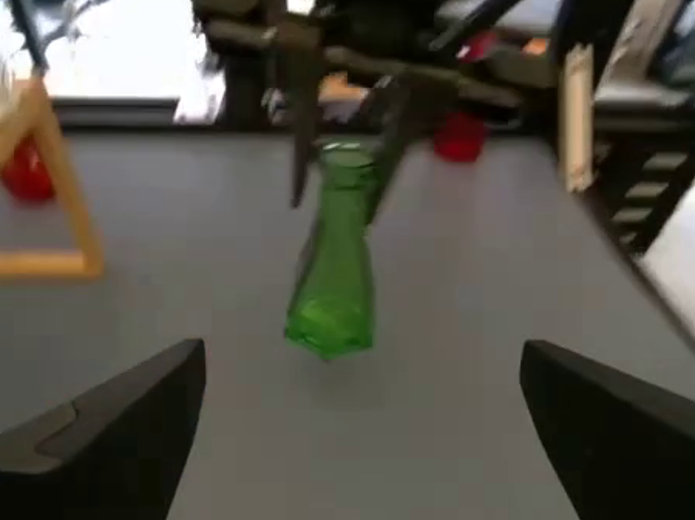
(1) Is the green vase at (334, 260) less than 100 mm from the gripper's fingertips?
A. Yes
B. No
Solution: B
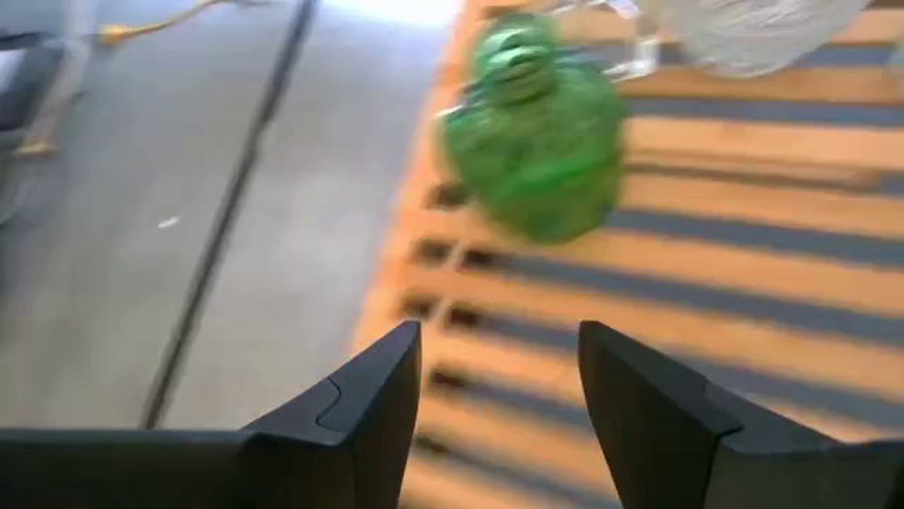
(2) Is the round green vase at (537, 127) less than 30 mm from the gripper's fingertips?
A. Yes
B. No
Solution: B
